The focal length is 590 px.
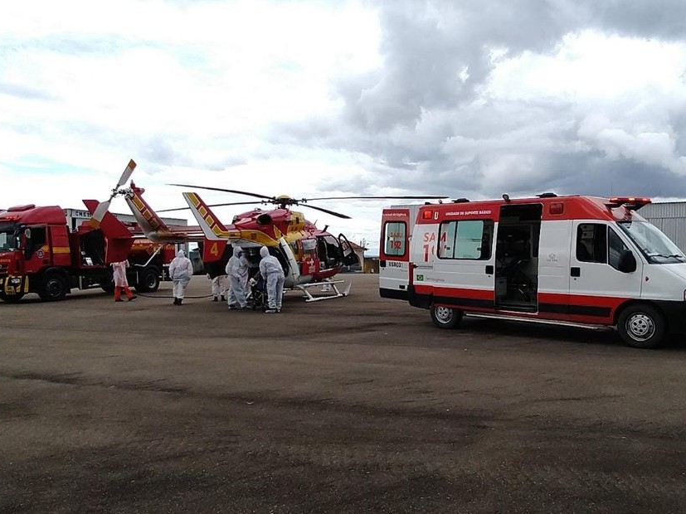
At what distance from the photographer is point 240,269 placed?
644 inches

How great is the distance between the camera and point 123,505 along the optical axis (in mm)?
3890

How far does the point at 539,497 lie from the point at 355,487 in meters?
1.23

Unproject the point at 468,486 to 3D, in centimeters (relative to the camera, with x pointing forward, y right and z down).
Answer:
(409, 87, 160)

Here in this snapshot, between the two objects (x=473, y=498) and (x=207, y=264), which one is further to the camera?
(x=207, y=264)

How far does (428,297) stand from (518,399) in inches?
214

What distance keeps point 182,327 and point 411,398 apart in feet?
24.5

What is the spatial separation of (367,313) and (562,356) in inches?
255

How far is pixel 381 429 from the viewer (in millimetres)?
5327

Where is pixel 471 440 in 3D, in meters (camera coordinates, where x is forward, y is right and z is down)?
(5.01, 1.09, 1.56)

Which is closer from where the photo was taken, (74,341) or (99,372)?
(99,372)

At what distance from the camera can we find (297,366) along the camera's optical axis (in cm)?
814

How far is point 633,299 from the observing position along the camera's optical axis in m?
9.11

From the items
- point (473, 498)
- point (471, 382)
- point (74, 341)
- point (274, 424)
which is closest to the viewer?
point (473, 498)

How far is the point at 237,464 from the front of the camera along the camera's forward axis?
14.9 ft

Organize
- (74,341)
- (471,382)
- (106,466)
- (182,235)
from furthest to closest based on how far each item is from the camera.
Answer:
(182,235)
(74,341)
(471,382)
(106,466)

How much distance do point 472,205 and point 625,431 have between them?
649cm

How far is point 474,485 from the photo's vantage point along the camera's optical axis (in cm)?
410

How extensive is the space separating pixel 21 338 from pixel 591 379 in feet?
32.9

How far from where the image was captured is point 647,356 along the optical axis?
28.0 ft

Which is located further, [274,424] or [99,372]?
[99,372]

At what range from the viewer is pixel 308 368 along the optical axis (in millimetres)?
8016

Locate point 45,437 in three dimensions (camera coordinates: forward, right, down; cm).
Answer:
(534, -270, 164)
